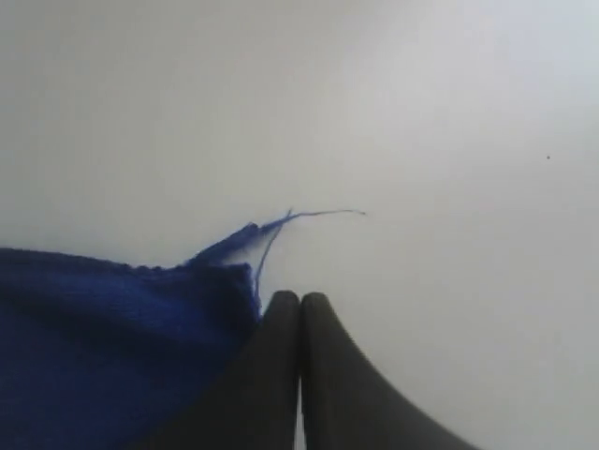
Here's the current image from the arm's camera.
Find the depth of pixel <313, 342>. Around 9.0 cm
Please give distance of pixel <15, 309> from pixel <313, 342>. Around 9.3 cm
distance from camera to pixel <36, 354>? Around 13.1 cm
Which object, pixel <477, 42> or pixel <280, 221>, has more distance to the camera? Pixel <477, 42>
From the camera's point of view, which is nearer: pixel <437, 97> or pixel <195, 201>? Pixel <195, 201>
Along the viewing direction, how far away is pixel <15, 309>? Around 13.2 cm
If I drew a straight line from pixel <437, 97> to pixel <36, 354>, how long would it be? Around 16.4 cm
